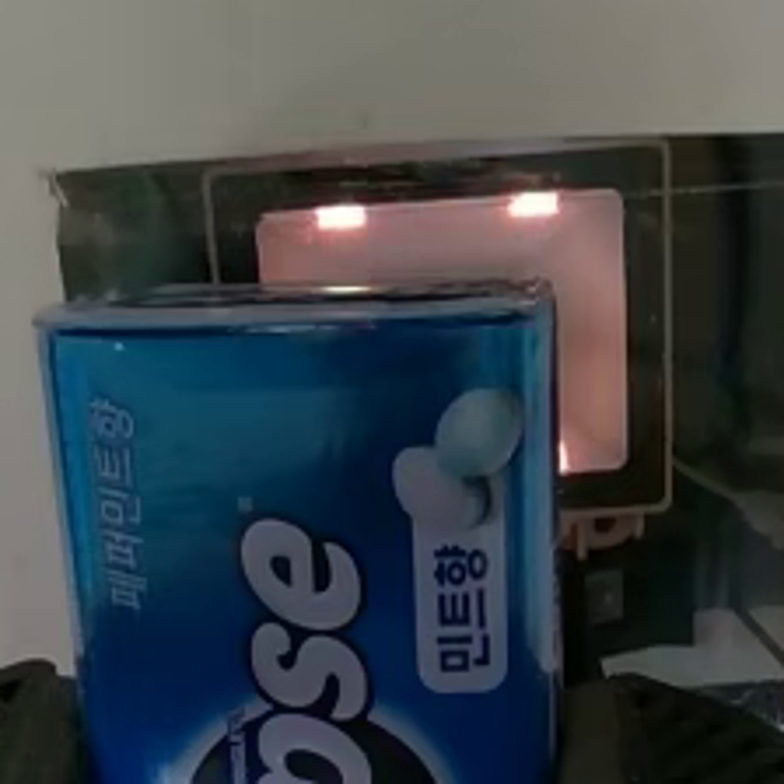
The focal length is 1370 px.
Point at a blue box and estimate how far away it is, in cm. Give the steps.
Position in the image: (309, 477)
Opposite edges: (87, 739), (556, 728)
Apparent span = √((556 - 87)² + (739 - 728)²) = 469 px
Physical span ≈ 3.7 cm
Depth = focal length × physical span / apparent span = 1370 × 3.7 / 469 = 10.8 cm
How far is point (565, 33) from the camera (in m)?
0.118
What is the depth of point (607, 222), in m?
0.122
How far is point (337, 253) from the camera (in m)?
0.123
